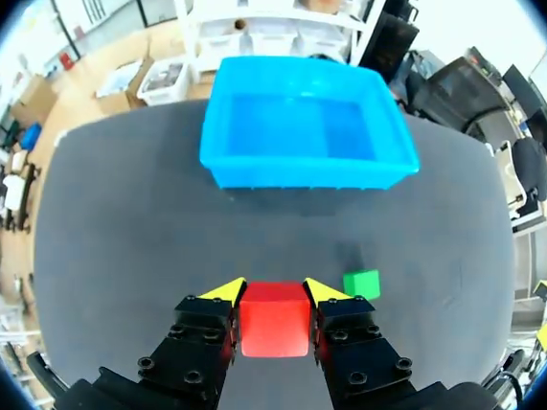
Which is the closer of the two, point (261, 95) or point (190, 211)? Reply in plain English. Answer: Point (261, 95) and point (190, 211) differ in depth, and the closer of them is point (190, 211).
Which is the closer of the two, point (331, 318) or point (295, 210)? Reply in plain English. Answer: Point (331, 318) and point (295, 210) differ in depth, and the closer of them is point (331, 318).
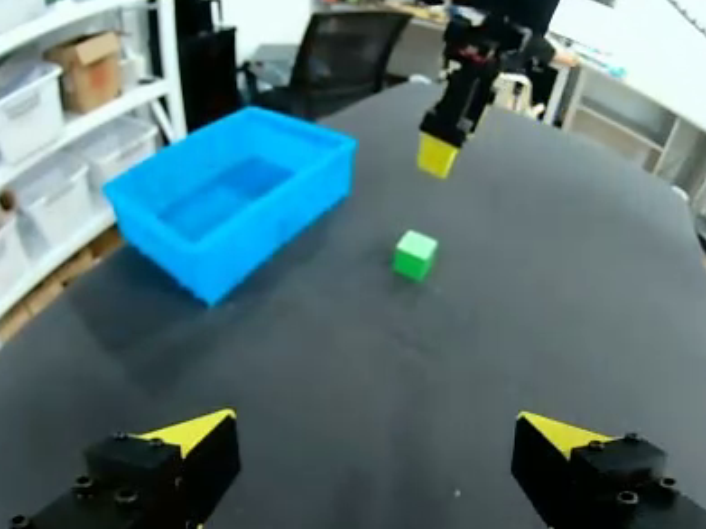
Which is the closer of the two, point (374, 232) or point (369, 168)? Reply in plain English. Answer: Point (374, 232) and point (369, 168) differ in depth, and the closer of them is point (374, 232).
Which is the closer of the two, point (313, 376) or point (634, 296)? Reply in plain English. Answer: Point (313, 376) and point (634, 296) differ in depth, and the closer of them is point (313, 376).
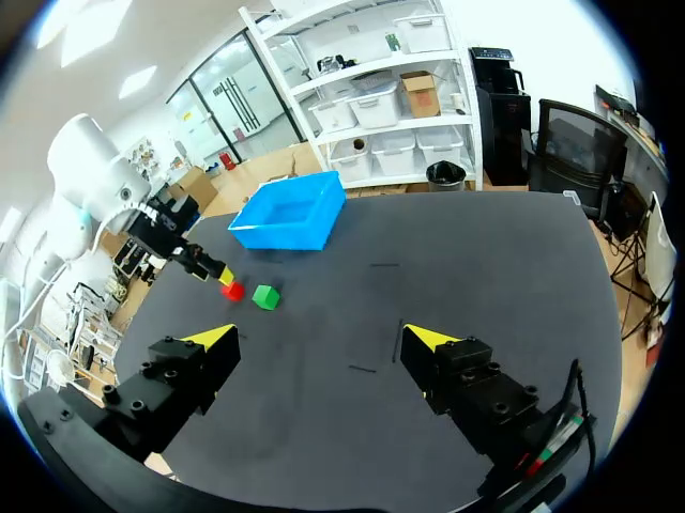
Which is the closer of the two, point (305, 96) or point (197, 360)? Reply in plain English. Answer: Point (305, 96) and point (197, 360) differ in depth, and the closer of them is point (197, 360).
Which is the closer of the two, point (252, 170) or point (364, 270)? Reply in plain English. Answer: Point (252, 170) and point (364, 270) differ in depth, and the closer of them is point (364, 270).
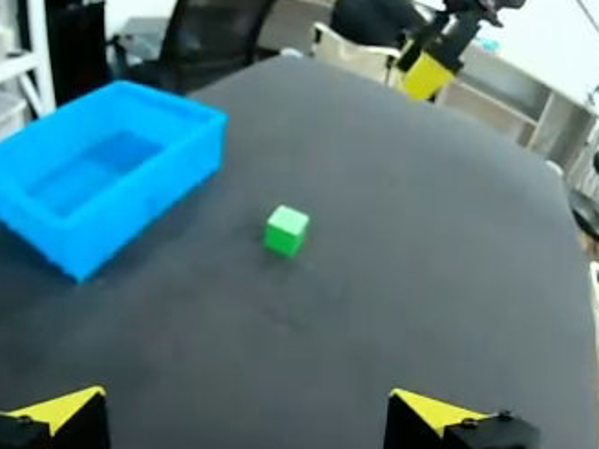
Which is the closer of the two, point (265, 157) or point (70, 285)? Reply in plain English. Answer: Point (265, 157) and point (70, 285) differ in depth, and the closer of them is point (70, 285).
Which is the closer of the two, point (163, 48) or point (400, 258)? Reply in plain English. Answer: Point (163, 48) and point (400, 258) differ in depth, and the closer of them is point (400, 258).
